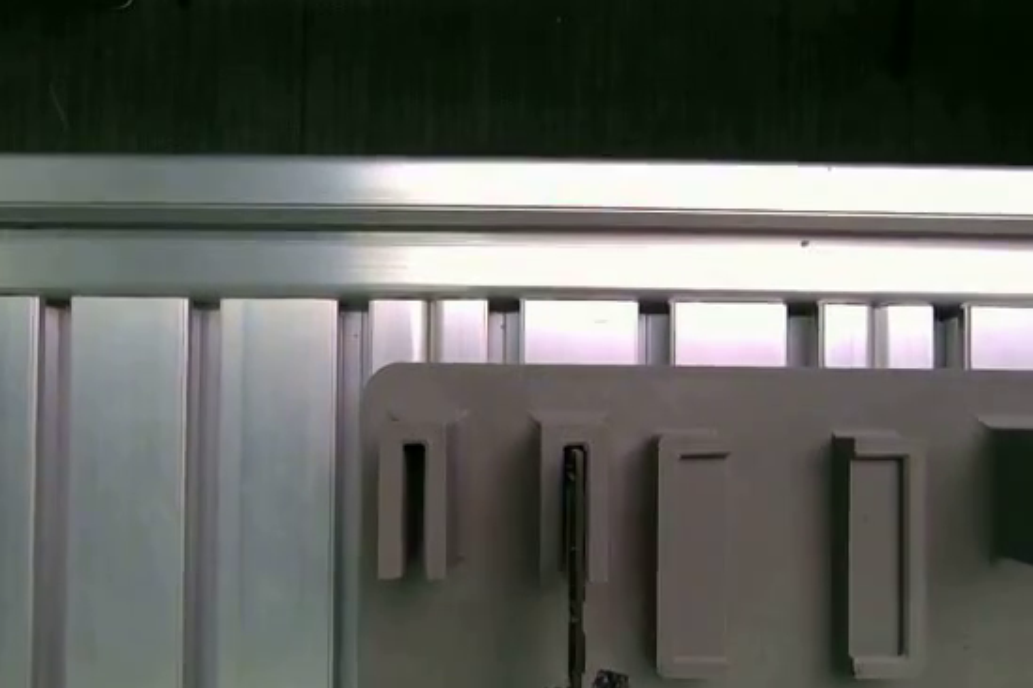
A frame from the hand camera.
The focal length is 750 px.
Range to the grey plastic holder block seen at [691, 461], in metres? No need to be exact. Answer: That's 0.18 m.
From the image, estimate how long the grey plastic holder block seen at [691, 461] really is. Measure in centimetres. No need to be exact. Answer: Looks like 6 cm.
